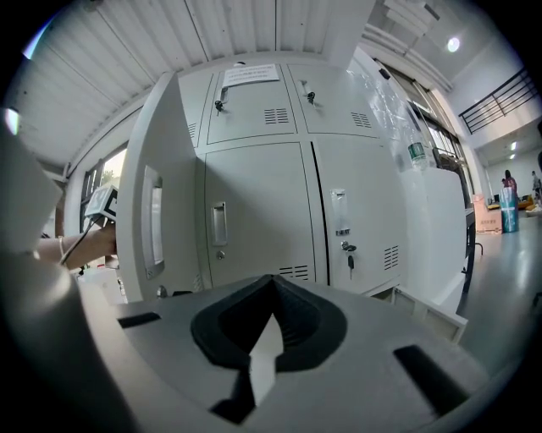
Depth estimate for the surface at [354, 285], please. approx. 26.6cm
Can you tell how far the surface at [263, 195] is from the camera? approx. 30.5cm
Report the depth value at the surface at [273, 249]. approx. 29.5cm
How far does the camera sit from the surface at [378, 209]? approx. 28.8cm
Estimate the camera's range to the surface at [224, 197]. approx. 30.6cm
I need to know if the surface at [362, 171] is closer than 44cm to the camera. yep
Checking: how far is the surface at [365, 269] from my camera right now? approx. 27.1cm
